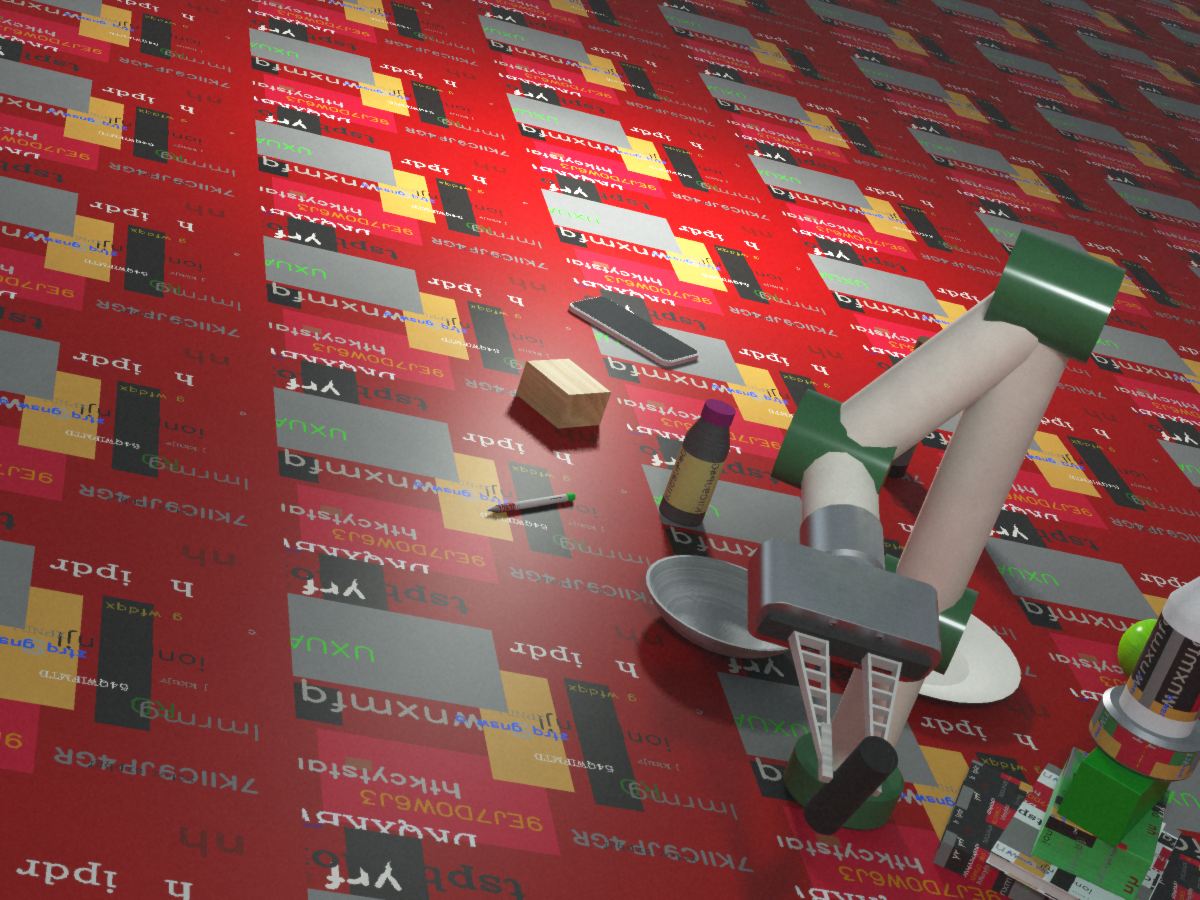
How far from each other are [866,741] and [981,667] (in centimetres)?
67.3

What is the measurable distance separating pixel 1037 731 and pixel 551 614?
44.5 centimetres

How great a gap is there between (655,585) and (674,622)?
0.225 feet

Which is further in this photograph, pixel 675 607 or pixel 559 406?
pixel 559 406

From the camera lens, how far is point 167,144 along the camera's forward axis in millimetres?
2580

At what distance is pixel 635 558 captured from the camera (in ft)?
6.64

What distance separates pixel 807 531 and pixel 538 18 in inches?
86.60

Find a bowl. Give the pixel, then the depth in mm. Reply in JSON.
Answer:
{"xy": [707, 604], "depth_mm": 1980}

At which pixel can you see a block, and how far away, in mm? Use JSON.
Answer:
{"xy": [563, 393], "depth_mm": 2210}

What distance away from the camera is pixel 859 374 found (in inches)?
102.85

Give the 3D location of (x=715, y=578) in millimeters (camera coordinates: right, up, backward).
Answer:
(103, -114, -1997)

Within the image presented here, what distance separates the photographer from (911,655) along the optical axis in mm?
1482

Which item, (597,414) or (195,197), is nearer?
(597,414)

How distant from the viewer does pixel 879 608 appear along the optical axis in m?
1.48

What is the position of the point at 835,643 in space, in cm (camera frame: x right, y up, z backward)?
(15.4, -12.6, -146.9)

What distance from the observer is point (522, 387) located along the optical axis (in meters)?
2.25

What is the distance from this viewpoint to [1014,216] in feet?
11.20

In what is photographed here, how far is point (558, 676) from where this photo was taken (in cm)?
180.1

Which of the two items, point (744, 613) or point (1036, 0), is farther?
point (1036, 0)
